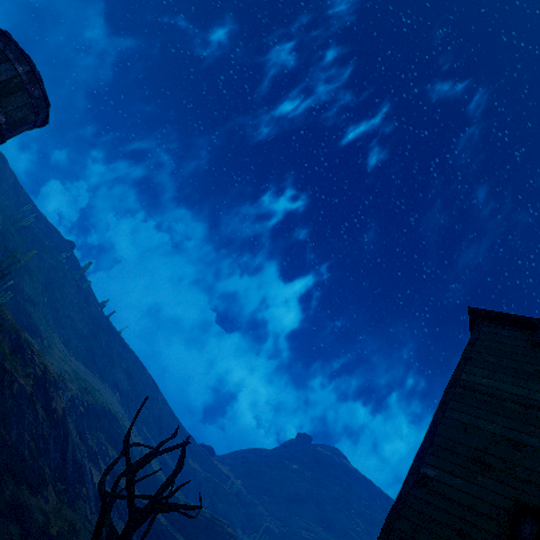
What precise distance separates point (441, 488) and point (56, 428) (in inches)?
1052

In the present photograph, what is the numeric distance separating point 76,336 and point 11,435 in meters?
58.9

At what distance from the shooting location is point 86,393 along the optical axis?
49471 millimetres

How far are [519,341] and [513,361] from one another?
1.91ft

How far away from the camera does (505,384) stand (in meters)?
8.78

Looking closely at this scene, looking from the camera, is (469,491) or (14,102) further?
(14,102)

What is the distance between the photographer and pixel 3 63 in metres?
9.67

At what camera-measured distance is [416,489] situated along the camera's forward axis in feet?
25.0

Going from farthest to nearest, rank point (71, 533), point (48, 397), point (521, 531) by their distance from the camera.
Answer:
point (48, 397) > point (71, 533) > point (521, 531)

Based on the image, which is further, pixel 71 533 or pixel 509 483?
pixel 71 533

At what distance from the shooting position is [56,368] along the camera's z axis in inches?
1831

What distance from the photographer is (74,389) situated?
4400cm

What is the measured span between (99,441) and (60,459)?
20844 mm

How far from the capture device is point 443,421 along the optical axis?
8518 mm

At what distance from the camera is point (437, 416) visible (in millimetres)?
8601

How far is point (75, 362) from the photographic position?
6842 centimetres

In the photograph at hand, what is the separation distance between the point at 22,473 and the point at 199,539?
35785 mm

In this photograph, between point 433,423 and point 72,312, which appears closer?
point 433,423

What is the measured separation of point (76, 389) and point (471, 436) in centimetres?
4569

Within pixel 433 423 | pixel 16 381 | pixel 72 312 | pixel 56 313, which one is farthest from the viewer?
pixel 72 312

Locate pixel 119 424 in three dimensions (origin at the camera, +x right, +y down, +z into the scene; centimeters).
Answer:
(-1938, 1979, 5370)

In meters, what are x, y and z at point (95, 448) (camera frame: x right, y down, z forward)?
(-17.88, 18.21, 42.65)

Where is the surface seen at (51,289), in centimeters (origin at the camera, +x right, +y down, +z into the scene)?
(-3787, 341, 7193)
